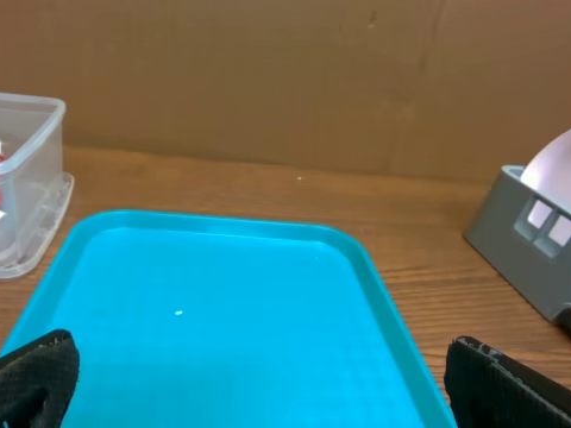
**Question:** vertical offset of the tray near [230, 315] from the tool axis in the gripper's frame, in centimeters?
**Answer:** down 14.9

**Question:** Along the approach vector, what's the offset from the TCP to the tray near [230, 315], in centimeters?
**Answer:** 18.6

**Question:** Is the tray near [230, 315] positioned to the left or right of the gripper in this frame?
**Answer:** left

